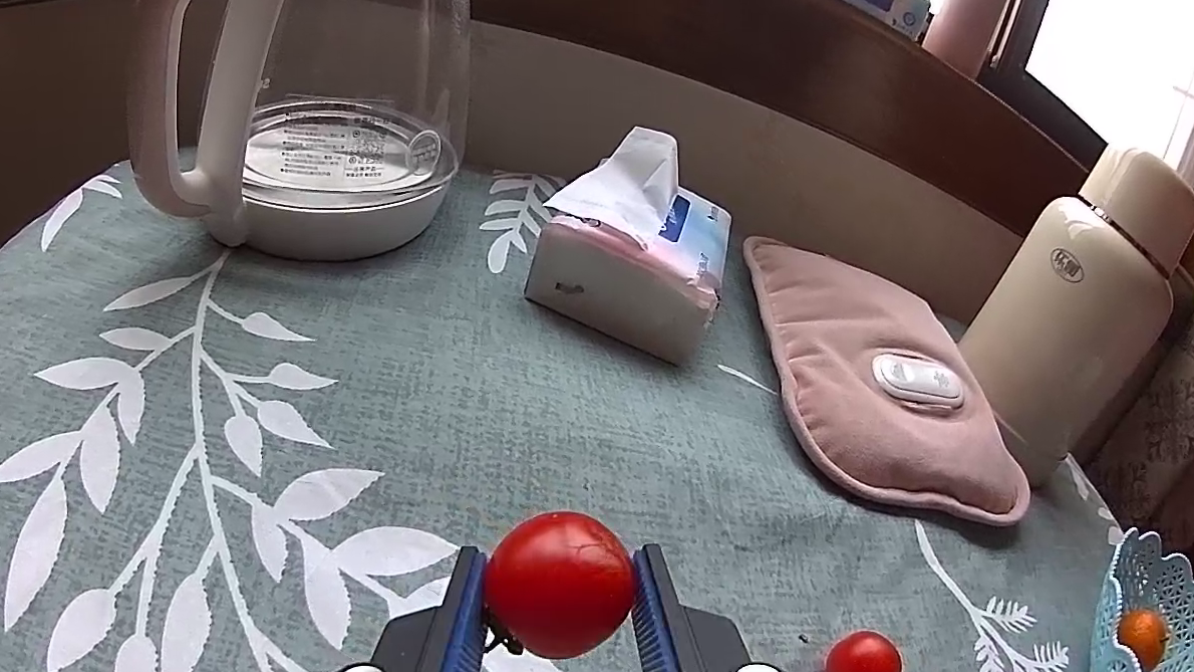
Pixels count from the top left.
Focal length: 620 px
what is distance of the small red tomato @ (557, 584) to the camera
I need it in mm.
Roughly 108 mm.
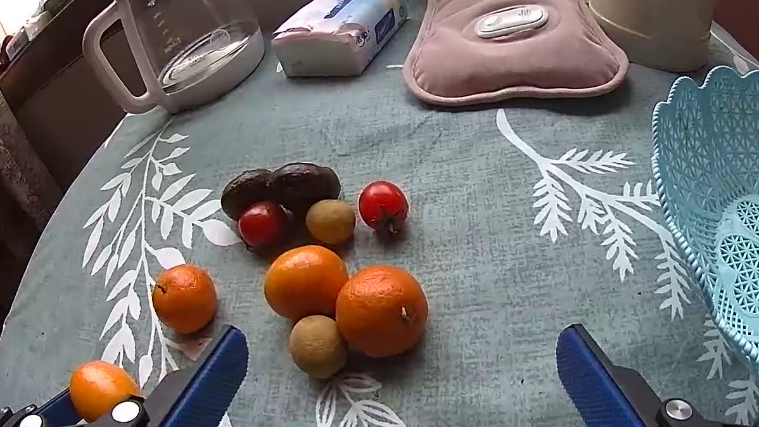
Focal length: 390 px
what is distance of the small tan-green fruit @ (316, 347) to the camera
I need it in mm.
Roughly 157 mm.
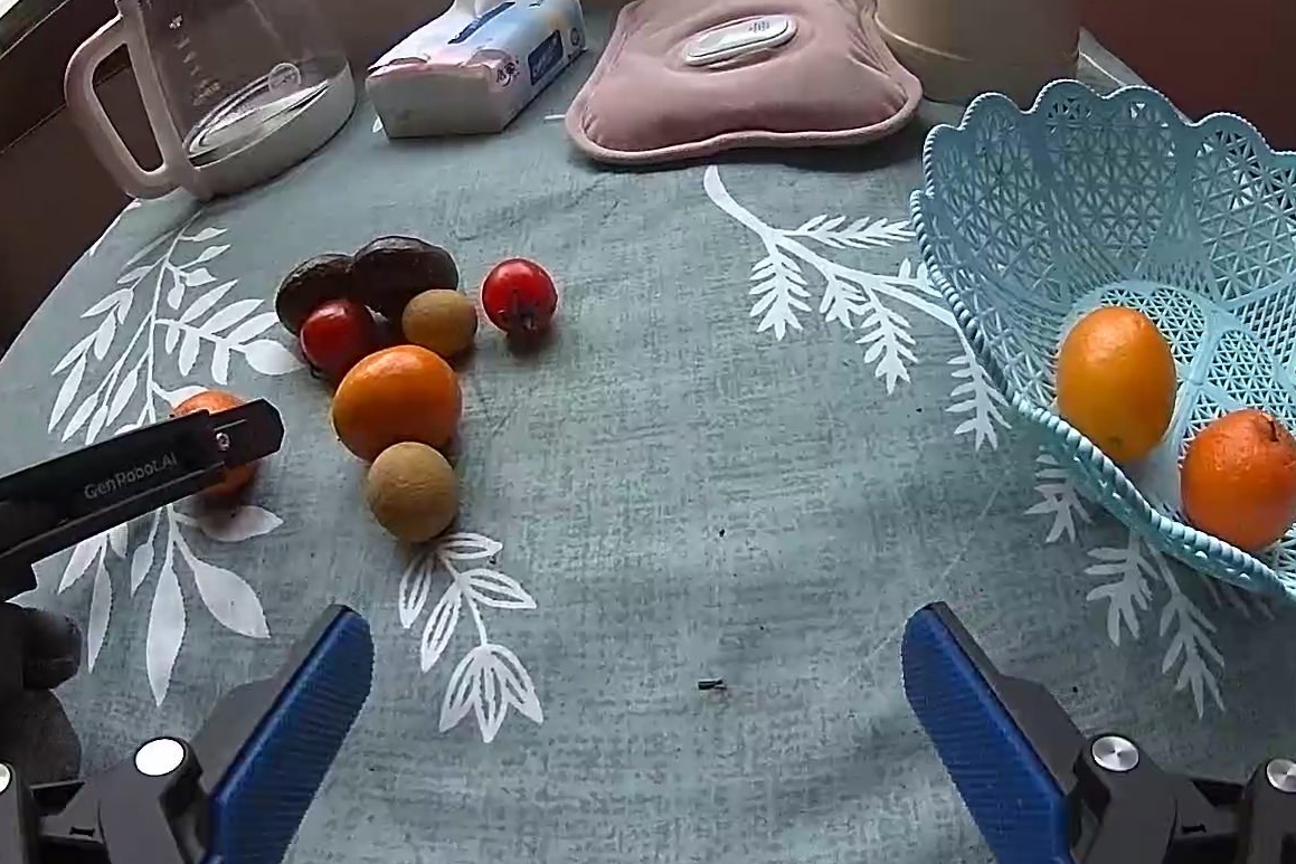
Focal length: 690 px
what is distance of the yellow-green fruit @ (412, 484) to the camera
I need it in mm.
Roughly 183 mm.
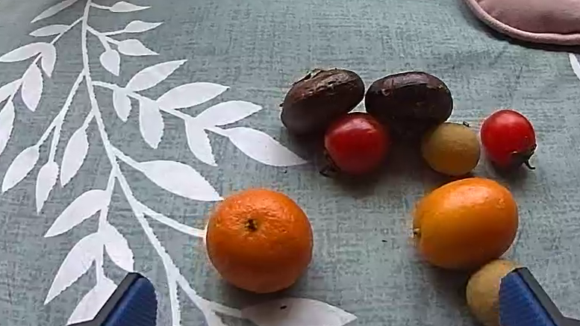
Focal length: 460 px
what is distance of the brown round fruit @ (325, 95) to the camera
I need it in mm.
Roughly 202 mm.
